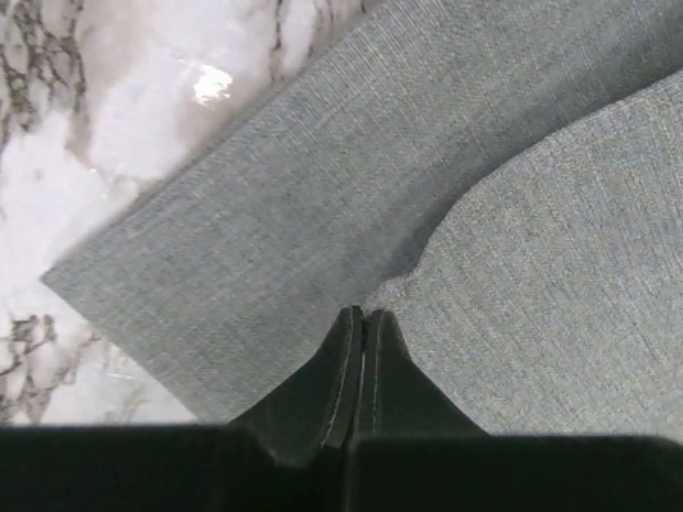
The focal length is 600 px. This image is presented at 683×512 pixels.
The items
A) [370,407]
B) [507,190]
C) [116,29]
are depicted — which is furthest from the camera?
[507,190]

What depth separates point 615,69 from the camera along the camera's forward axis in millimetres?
170

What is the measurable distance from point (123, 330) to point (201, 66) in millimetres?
81

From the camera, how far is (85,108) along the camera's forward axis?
0.164 m

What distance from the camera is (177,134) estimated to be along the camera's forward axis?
0.168 m

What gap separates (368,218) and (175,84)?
0.212 feet

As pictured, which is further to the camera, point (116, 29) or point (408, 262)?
point (408, 262)

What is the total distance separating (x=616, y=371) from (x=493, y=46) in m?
0.124

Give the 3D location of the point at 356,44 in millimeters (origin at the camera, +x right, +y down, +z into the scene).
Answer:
(4, -57, 160)

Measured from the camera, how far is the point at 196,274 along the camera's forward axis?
180 mm

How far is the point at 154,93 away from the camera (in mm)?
164

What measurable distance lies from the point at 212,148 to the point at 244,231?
0.025 m

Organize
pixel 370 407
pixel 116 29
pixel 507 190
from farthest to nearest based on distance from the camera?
pixel 507 190 > pixel 116 29 > pixel 370 407

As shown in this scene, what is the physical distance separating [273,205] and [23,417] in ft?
0.332

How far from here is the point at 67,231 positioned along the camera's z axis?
0.570 ft

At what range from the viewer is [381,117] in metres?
0.168

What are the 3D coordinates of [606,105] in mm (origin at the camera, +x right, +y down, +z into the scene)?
(81, -46, 174)

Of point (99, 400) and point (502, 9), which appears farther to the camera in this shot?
point (99, 400)

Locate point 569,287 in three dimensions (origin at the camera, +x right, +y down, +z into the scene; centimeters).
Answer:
(7.7, 1.1, 19.4)

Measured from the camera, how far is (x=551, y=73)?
0.552ft

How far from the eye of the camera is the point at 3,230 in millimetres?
172
